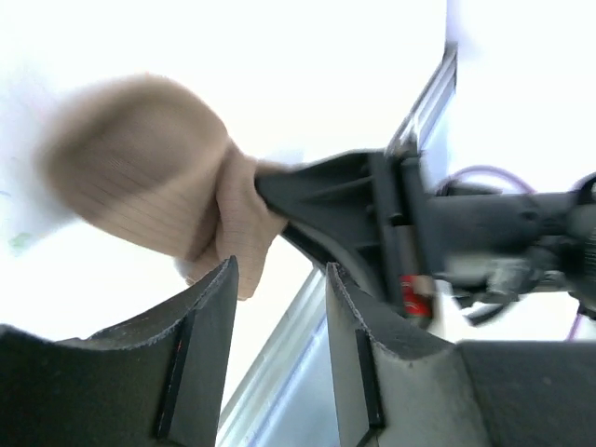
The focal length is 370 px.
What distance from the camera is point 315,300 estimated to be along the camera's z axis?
1.257 ft

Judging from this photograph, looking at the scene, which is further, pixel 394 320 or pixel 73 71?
pixel 73 71

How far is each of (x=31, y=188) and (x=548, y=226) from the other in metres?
0.24

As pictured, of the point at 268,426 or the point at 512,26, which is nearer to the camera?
the point at 268,426

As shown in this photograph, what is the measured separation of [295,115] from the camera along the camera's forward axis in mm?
277

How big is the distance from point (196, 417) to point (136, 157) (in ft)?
0.42

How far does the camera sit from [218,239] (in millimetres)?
219

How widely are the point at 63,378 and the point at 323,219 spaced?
6.51 inches

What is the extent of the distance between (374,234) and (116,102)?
14.0 centimetres

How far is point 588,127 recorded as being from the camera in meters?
0.55

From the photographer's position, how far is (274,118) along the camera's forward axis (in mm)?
258

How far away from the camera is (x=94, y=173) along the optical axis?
161 mm

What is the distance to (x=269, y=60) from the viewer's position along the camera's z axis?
9.36 inches

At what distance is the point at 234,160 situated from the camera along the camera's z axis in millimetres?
217

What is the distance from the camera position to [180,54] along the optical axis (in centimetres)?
18.4

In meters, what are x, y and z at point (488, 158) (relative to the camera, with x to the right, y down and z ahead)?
(0.366, -0.128, 0.691)

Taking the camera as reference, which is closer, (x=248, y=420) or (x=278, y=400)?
(x=248, y=420)

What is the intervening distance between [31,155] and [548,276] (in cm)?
24.1

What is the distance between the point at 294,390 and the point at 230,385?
4.60 inches

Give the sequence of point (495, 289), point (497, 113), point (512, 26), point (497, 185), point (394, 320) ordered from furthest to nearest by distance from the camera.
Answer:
point (497, 185), point (497, 113), point (512, 26), point (495, 289), point (394, 320)

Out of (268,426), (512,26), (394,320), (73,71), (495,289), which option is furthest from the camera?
(512,26)

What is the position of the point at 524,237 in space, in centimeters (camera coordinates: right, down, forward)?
(11.5, 0.6, 18.2)

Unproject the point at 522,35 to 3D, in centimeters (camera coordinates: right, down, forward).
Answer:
(31.5, -26.4, 50.1)
